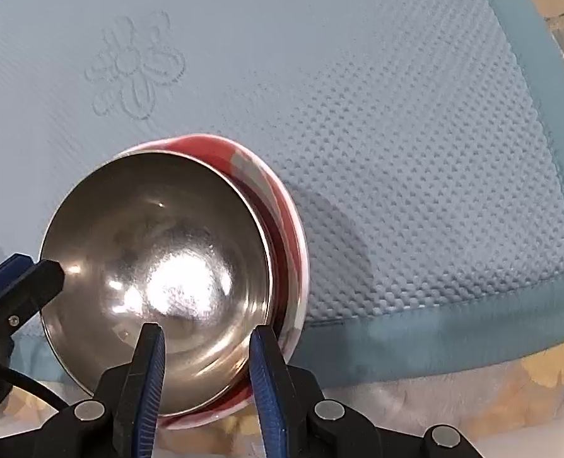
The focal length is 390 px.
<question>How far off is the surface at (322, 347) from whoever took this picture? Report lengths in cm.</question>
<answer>It's roughly 20.7 cm from the lens.</answer>
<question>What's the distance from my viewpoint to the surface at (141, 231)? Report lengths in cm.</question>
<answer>It's 16.9 cm away.</answer>
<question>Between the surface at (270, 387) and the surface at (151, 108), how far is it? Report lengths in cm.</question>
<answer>Best guess: 22.6 cm.</answer>
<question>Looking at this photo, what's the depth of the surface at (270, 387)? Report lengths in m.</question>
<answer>Roughly 0.088 m.</answer>
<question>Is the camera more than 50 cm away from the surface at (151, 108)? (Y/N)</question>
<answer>N</answer>
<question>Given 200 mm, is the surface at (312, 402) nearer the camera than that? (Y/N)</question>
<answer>Y</answer>
